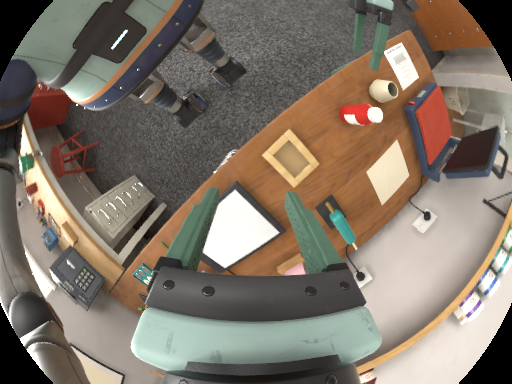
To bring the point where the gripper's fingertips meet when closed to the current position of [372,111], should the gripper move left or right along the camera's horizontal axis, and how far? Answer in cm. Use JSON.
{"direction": "right", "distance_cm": 24.6}

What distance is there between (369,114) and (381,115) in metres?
0.030

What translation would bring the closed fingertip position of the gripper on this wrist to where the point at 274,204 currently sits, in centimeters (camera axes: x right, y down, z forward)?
(5.8, 3.2, 32.6)

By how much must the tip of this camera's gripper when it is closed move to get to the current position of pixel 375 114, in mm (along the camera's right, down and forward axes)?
(255, -168, 96)

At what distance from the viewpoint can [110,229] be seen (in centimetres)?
75.5

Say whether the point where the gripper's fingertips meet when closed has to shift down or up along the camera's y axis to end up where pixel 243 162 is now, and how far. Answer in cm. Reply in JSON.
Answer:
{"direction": "up", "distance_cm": 8.3}

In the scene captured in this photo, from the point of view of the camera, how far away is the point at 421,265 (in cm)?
34.0

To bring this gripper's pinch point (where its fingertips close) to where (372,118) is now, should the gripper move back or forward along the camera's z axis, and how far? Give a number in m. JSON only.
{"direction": "forward", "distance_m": 0.103}

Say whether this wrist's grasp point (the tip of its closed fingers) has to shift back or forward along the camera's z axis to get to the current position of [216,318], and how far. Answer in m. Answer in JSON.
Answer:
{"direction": "back", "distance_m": 0.127}

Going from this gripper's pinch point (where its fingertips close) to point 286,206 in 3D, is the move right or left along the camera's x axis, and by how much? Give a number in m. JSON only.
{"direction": "right", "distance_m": 0.033}

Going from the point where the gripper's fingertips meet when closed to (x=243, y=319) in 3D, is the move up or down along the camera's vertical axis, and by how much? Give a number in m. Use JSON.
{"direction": "down", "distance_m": 0.034}

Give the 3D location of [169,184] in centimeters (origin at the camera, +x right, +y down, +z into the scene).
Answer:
(-72.0, -6.2, 127.2)

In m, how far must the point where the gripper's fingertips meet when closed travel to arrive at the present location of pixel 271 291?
0.120

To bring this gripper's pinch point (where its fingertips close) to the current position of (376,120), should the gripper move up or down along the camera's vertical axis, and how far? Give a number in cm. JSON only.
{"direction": "up", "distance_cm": 15.7}

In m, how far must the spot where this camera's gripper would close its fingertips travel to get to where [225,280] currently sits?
0.116

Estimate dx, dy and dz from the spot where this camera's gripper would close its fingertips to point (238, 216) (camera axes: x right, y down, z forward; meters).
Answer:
(-0.048, 0.067, 0.324)

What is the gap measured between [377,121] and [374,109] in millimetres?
27

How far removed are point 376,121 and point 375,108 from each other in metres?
0.028

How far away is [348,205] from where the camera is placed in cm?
50.7

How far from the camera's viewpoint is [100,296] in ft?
2.359
